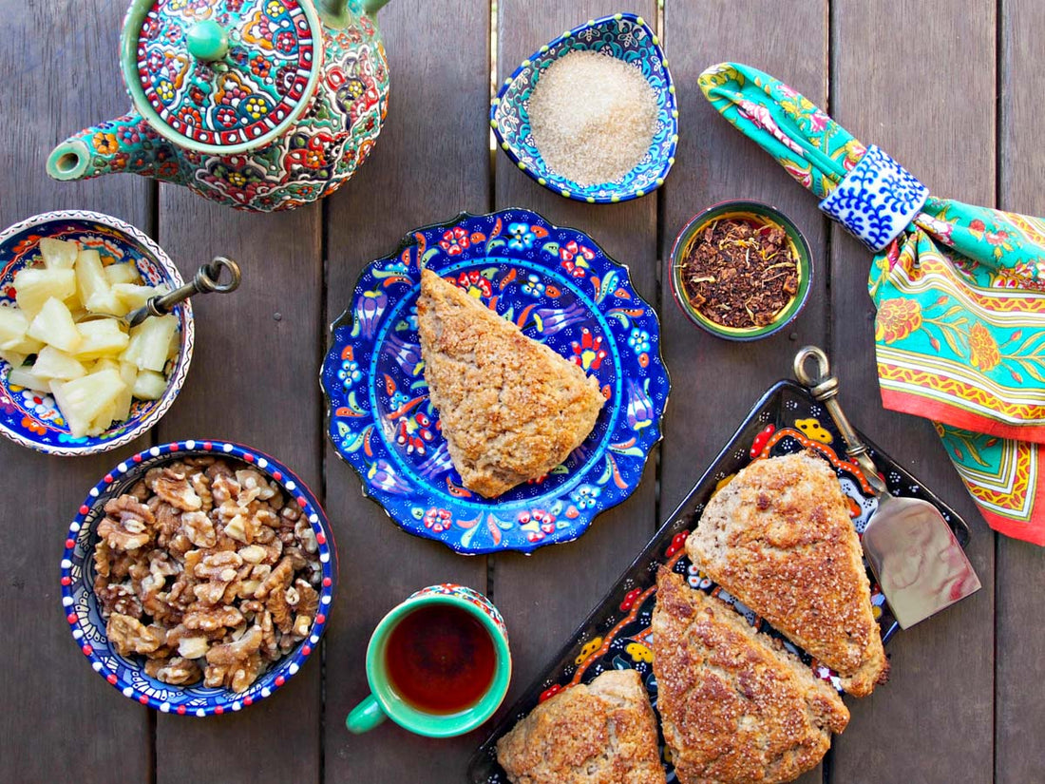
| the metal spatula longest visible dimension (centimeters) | 16.9 |
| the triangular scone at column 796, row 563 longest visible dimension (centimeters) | 13.9 |
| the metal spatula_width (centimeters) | 4.5 |
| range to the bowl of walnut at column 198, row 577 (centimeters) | 59.6 |
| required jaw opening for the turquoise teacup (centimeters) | 7.8 |
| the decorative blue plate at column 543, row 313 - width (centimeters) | 19.7 |
